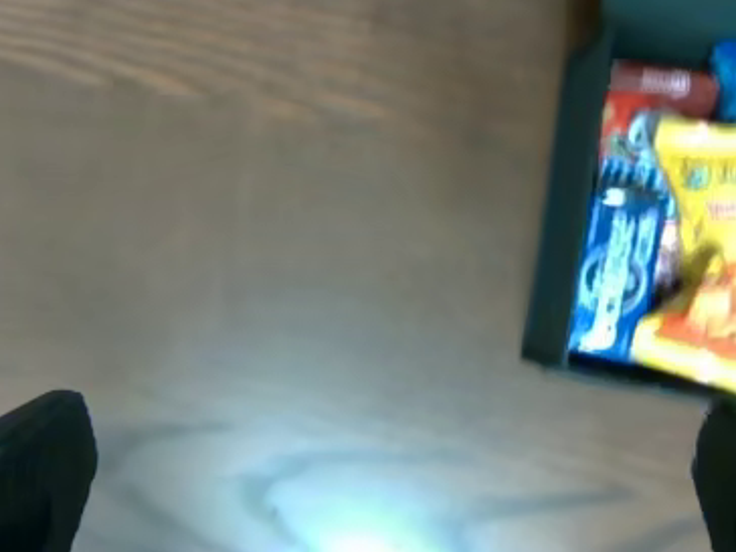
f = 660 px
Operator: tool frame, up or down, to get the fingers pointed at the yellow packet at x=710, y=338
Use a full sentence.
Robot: In the end effector's frame, the vertical direction toward the yellow packet at x=710, y=338 is down.
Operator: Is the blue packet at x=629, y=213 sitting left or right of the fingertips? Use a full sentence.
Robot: Aligning the TCP with the blue packet at x=629, y=213 requires a shift to the right.
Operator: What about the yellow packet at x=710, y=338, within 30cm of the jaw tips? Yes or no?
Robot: yes
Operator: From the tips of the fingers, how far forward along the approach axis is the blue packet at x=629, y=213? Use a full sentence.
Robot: Only counting the approach direction, the blue packet at x=629, y=213 is forward of the fingertip plane by 20.5cm.
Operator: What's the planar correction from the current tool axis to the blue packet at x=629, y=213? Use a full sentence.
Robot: To center the blue packet at x=629, y=213 on the tool axis, the gripper moves 11.4cm right and 7.0cm down.
